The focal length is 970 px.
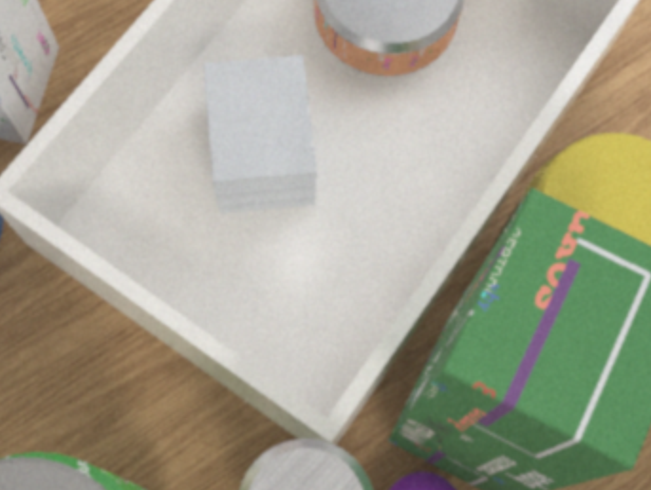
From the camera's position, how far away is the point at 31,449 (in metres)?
0.497

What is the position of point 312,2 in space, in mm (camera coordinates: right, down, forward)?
(-8, -144, 578)

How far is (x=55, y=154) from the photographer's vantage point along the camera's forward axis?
481 millimetres

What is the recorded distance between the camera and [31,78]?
0.534m

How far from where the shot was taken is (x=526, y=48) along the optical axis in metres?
0.572

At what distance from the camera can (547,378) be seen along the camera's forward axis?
0.312m

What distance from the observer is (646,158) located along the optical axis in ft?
1.441

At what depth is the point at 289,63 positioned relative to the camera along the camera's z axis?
511mm

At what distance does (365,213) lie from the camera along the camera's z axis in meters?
0.538

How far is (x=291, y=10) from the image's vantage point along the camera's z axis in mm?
576
